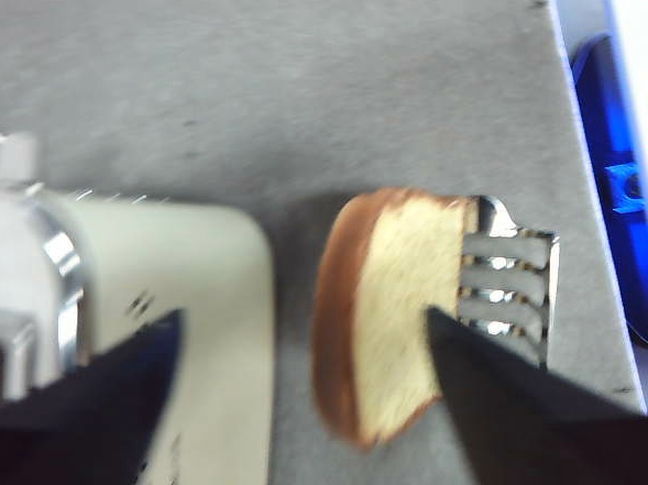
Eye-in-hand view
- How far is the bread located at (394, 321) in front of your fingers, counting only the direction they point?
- About 7.4 centimeters.
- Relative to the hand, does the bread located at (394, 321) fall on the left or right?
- Right.
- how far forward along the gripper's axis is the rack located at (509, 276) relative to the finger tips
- About 14.9 centimeters.
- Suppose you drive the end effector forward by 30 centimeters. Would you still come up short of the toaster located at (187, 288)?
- Nope.
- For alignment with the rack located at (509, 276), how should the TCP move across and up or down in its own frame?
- Right 12.1 centimeters, down 6.1 centimeters.
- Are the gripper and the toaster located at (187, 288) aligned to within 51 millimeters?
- Nope.
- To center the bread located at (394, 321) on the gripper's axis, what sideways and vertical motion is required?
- Right 3.9 centimeters, down 4.5 centimeters.
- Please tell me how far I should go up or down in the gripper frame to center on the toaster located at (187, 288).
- Down 4.5 centimeters.
